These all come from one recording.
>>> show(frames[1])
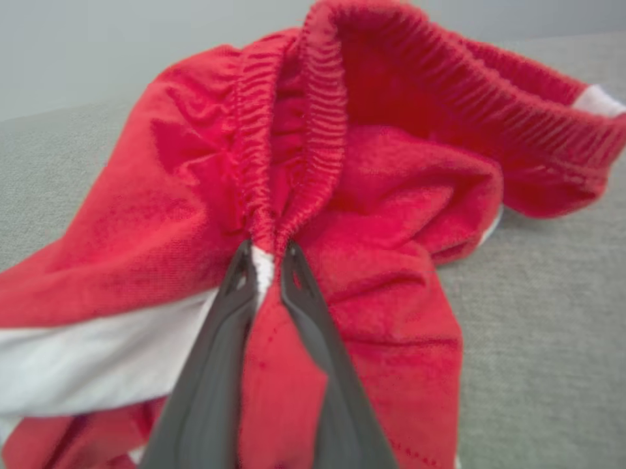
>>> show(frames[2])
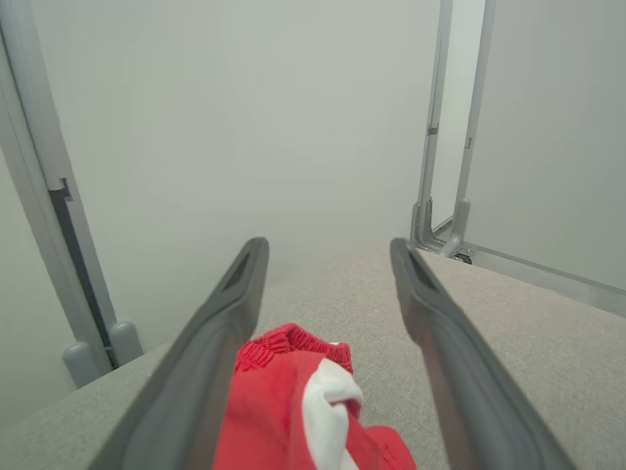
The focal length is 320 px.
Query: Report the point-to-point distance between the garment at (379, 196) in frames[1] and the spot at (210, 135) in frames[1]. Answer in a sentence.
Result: From the garment at (379, 196) in frames[1] to the spot at (210, 135) in frames[1] it is 5.9cm.
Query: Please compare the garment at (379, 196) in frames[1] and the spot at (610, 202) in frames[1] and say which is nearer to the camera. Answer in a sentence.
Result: Looking at the garment at (379, 196) in frames[1] and the spot at (610, 202) in frames[1], the camera sits closer to the garment at (379, 196) in frames[1].
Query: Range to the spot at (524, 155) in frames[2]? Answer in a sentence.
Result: The z-distance from the camera to the spot at (524, 155) in frames[2] is 77.4cm.
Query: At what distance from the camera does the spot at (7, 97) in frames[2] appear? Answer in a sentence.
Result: The picture puts the spot at (7, 97) in frames[2] at a depth of 38.4cm.
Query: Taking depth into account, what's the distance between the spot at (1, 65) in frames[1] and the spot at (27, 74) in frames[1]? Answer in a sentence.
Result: Measured point to point, the spot at (1, 65) in frames[1] and the spot at (27, 74) in frames[1] are 6.2cm apart.
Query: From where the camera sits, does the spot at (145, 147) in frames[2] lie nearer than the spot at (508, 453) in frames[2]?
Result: No.
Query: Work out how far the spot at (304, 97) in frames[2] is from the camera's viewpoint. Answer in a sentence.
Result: Looking through the camera, the spot at (304, 97) in frames[2] is about 66.1cm away.
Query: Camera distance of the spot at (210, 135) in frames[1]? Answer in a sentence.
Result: Measured from the camera, the spot at (210, 135) in frames[1] is 9.7cm away.
